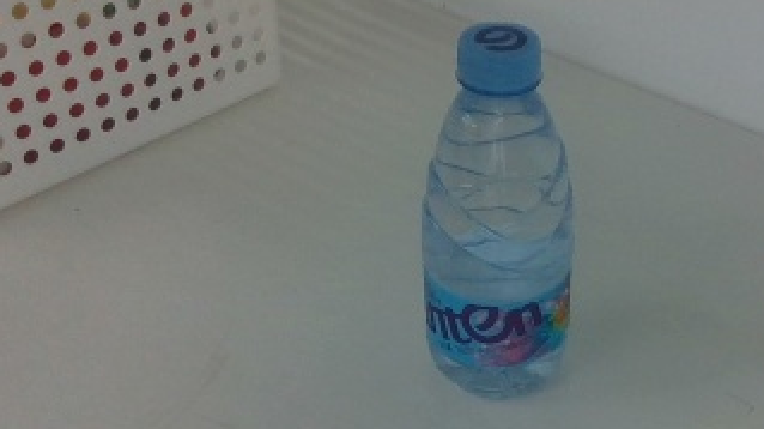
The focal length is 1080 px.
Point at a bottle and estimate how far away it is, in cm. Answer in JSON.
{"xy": [496, 212], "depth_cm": 43.0}
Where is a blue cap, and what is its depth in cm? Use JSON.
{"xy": [496, 44], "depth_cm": 40.3}
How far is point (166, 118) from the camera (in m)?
0.65
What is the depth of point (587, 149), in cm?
66.2
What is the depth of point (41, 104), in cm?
57.2
